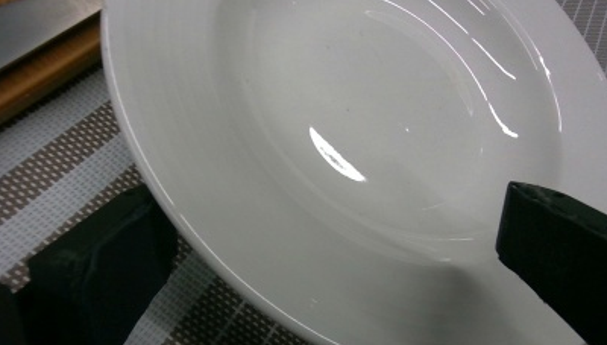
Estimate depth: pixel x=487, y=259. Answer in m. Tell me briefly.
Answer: The camera is separated from pixel x=487, y=259 by 0.110 m.
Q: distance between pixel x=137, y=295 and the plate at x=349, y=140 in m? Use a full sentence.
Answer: Going straight from pixel x=137, y=295 to the plate at x=349, y=140 covers 0.093 m.
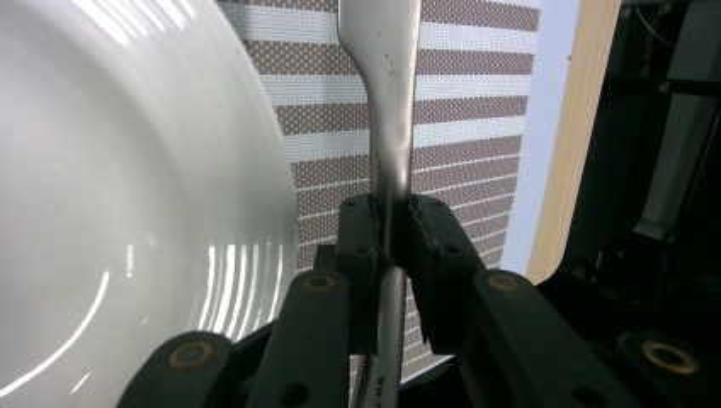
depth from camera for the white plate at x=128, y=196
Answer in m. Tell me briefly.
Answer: The depth of the white plate at x=128, y=196 is 0.109 m.
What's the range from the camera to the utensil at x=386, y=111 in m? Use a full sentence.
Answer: The camera sees the utensil at x=386, y=111 at a depth of 0.091 m.
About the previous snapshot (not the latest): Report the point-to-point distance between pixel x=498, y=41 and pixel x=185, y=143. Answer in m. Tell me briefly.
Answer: Between pixel x=498, y=41 and pixel x=185, y=143, the distance is 0.163 m.
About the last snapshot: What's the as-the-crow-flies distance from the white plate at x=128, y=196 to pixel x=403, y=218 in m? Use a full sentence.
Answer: Between the white plate at x=128, y=196 and pixel x=403, y=218, the distance is 0.081 m.
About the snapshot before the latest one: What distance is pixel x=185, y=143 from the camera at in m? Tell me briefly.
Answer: Pixel x=185, y=143 sits 0.084 m from the camera.
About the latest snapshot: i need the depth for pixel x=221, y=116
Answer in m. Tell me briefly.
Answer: The scene depth at pixel x=221, y=116 is 0.100 m.
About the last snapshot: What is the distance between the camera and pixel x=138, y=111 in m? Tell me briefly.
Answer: The camera is separated from pixel x=138, y=111 by 0.097 m.
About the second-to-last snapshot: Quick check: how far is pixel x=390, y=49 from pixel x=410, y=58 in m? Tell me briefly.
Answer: The distance separating pixel x=390, y=49 and pixel x=410, y=58 is roughly 0.011 m.
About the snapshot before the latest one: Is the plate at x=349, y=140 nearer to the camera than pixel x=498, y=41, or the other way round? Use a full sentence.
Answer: Between pixel x=498, y=41 and the plate at x=349, y=140, the one more in the foreground is the plate at x=349, y=140.
